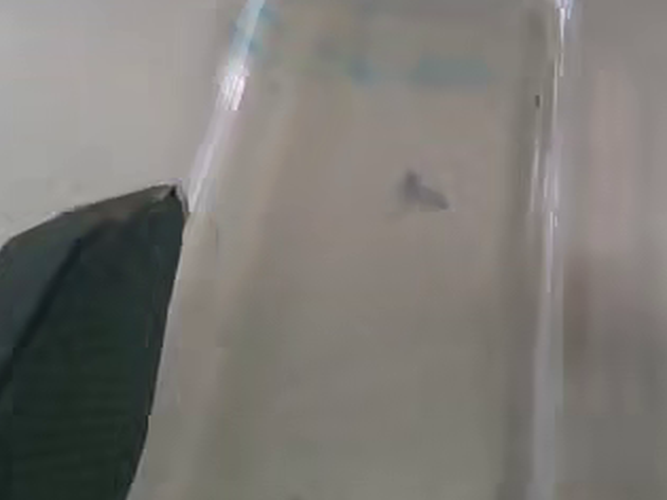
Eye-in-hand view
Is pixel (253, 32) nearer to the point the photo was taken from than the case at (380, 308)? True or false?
False.
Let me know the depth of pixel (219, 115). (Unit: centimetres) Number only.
14.1
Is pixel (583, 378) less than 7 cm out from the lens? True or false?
False.
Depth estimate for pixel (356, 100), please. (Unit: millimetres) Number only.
142
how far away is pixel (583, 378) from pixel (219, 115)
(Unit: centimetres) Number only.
7.2
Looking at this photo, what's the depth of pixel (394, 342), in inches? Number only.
4.8
